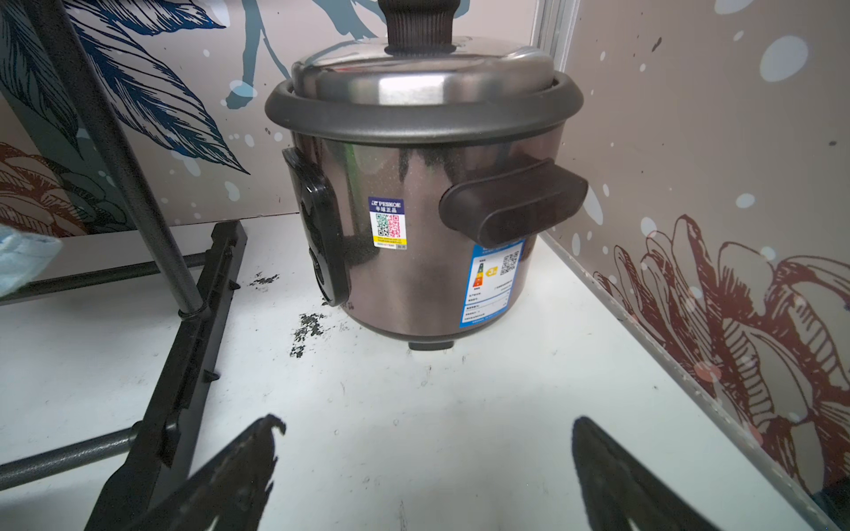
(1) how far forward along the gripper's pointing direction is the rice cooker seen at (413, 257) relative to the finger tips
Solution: Approx. 99 millimeters.
